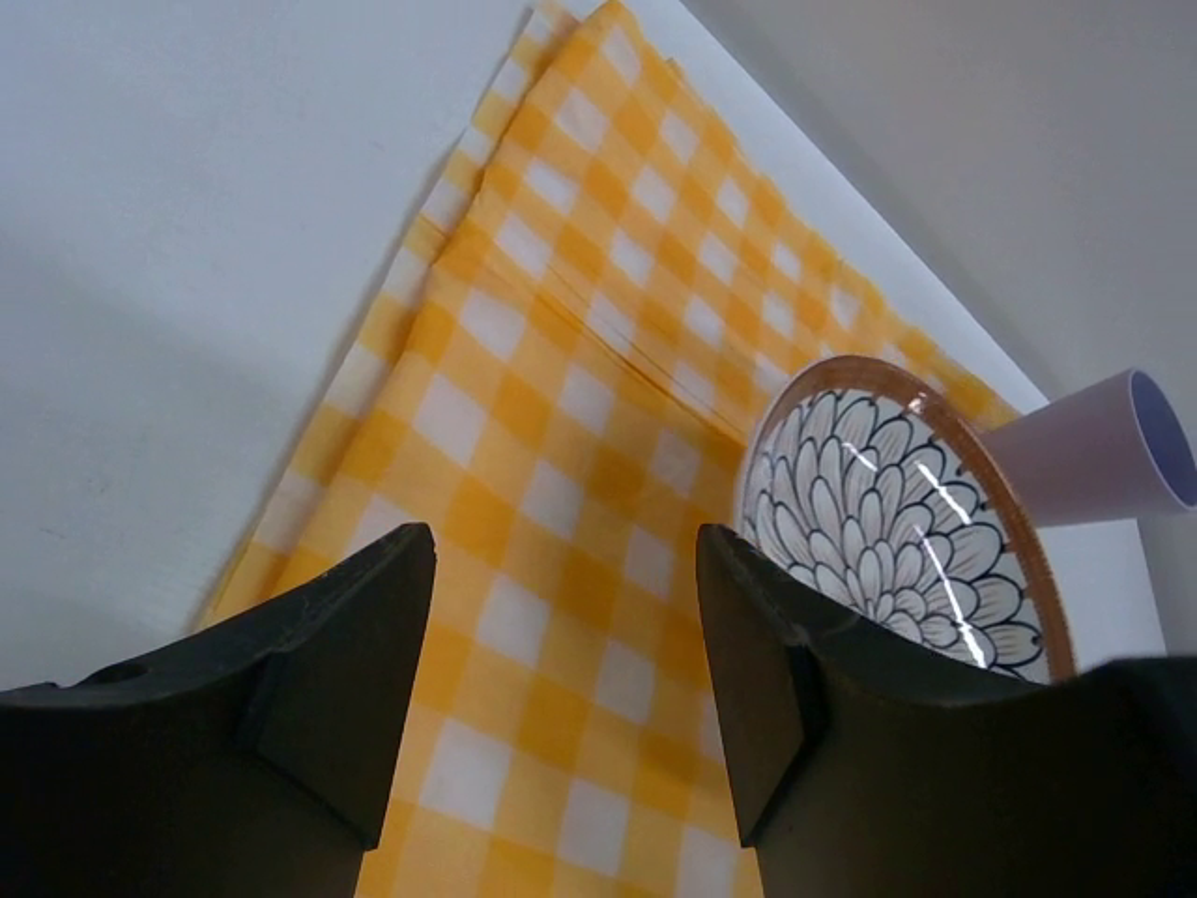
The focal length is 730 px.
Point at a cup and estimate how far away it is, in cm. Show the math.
Position in the image: (1104, 453)
Edge pixels: (1067, 398), (1117, 516)
Size in pixels = √((1117 − 1067)² + (516 − 398)²) = 128 px
True size ≈ 7.4 cm
Distance = focal length × true size ÷ size in pixels = 730 × 7.4 ÷ 128 = 42.2 cm
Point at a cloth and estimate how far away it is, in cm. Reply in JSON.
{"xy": [621, 300], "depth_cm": 33.9}
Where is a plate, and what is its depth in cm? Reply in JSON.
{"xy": [870, 494], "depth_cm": 32.8}
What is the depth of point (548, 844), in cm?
23.1
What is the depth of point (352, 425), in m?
0.236
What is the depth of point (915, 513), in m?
0.329
